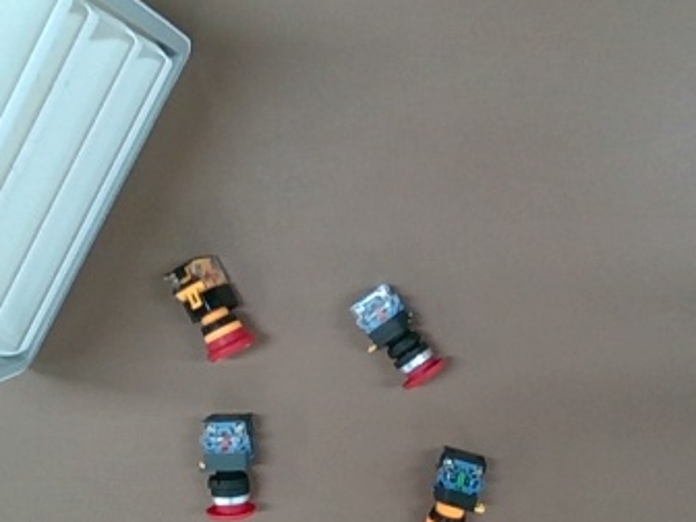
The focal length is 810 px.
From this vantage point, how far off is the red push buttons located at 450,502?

Roughly 595 mm from the viewpoint.

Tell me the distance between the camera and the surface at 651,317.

It's roughly 604 mm from the lens.

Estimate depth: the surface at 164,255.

The depth is 634 mm.

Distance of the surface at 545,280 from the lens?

Its depth is about 610 mm.

